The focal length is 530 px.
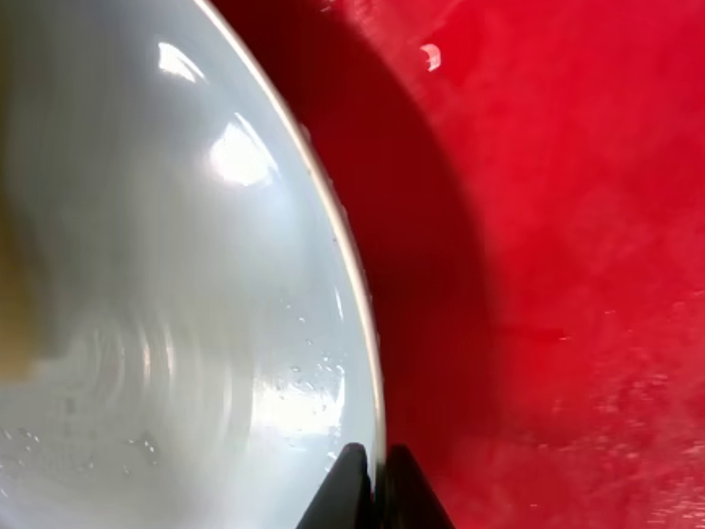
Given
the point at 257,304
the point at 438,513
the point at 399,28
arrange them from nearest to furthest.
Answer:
the point at 438,513, the point at 399,28, the point at 257,304

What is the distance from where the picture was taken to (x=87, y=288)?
123mm

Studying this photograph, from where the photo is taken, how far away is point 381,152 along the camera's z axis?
96 millimetres

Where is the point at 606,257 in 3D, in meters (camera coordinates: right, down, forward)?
(0.043, -0.001, 0.087)

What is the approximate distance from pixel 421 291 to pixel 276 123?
0.041 m

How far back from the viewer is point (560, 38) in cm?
8.1

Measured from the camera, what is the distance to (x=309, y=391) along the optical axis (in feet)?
0.361

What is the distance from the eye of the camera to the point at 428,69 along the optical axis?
3.52 inches

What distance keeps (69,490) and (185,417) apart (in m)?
0.048

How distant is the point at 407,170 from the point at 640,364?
0.053 meters

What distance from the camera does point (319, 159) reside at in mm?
100

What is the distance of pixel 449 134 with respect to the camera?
0.091 metres

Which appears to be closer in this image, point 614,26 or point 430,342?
point 614,26

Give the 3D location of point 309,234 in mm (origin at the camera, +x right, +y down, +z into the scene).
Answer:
(-8, -6, 101)

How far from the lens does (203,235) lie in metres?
0.110

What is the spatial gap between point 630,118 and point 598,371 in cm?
4.3

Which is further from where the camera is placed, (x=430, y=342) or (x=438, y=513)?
(x=430, y=342)

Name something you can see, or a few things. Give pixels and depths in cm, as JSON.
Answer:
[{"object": "wet plate", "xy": [154, 311], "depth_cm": 11.9}, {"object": "tray", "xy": [642, 276], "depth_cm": 8.6}]
